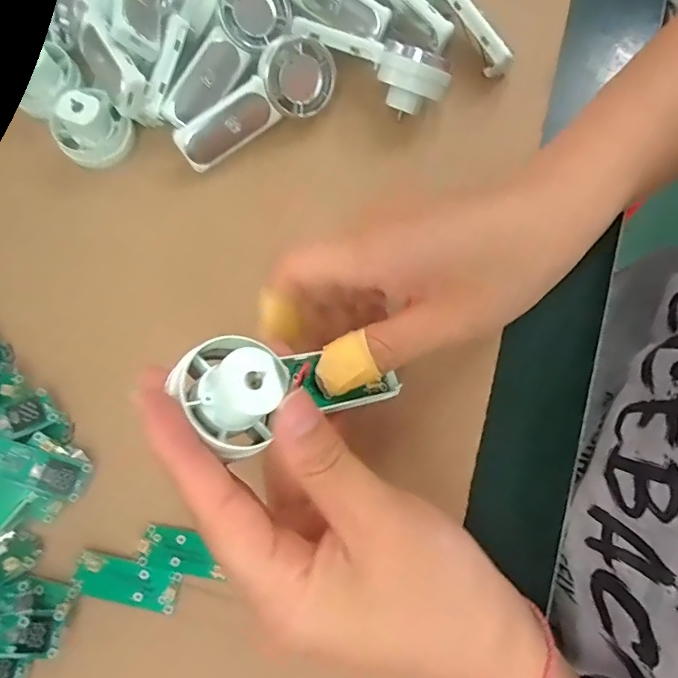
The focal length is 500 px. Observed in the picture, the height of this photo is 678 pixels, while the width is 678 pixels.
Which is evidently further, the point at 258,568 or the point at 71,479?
the point at 71,479

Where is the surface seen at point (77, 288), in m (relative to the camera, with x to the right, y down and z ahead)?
(-0.141, -0.027, 0.269)

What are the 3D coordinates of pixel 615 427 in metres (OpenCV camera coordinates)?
(0.137, 0.044, 0.247)

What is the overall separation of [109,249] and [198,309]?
2.26 inches

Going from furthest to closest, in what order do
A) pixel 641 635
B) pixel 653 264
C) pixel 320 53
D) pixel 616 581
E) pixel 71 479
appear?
pixel 653 264 → pixel 320 53 → pixel 71 479 → pixel 616 581 → pixel 641 635

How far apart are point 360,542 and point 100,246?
0.217 meters

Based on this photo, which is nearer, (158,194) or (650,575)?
(650,575)

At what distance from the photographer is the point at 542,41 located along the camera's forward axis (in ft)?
0.986

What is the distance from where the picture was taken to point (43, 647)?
21.7cm

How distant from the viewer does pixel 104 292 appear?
10.66 inches

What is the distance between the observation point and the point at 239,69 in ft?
0.907

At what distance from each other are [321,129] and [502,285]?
171 millimetres

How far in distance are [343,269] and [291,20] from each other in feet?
0.594

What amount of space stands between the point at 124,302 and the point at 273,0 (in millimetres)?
186

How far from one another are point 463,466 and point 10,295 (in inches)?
9.90

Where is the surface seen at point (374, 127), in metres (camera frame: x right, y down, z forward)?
(0.021, -0.124, 0.292)

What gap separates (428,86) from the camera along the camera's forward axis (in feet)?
0.857

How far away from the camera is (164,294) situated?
0.278 m

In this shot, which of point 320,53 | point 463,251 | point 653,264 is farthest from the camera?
point 653,264

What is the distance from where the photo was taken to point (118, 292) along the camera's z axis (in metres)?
0.272

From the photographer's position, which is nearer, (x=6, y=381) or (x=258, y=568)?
(x=258, y=568)

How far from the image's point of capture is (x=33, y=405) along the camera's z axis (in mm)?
244

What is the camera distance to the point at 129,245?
0.906 ft
